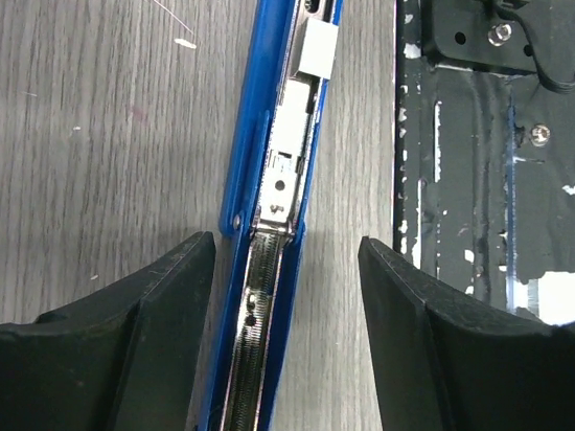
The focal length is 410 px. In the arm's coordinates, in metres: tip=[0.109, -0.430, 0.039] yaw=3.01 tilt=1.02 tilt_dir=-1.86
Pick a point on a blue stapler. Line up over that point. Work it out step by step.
Blue stapler: pixel (294, 40)
Spot straight below the gripper: (284, 243)
Gap right in the image: about 0.001 m
Gap up in the image: about 0.074 m
Image right, in the arm's axes = (cos(yaw), sin(yaw)) = (cos(3.01), sin(3.01)) = (-0.991, 0.131)
Image up, in the arm's axes = (-sin(yaw), cos(yaw)) = (-0.131, -0.991)
Move = gap right * image right + gap up * image up = 0.001 * (-0.991, 0.131) + 0.074 * (-0.131, -0.991) = (-0.011, -0.073) m
New position = tip + move = (0.109, -0.430) + (-0.011, -0.073) = (0.098, -0.503) m
Distance to move = sqrt((-0.011)^2 + (-0.073)^2) = 0.074 m
Lined up before the move (within 0.02 m)? 0.074 >= 0.02, so no
